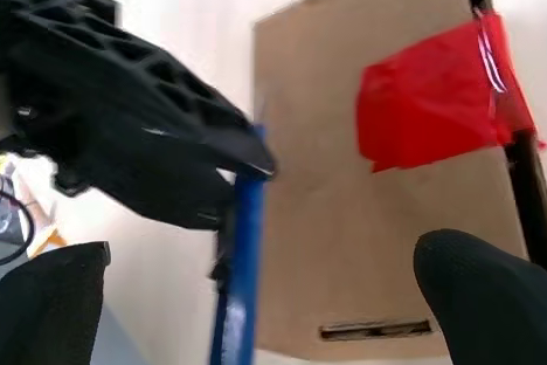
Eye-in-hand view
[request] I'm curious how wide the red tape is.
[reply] Best guess: 5.0 cm.
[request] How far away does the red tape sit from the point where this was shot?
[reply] Around 14.6 cm.
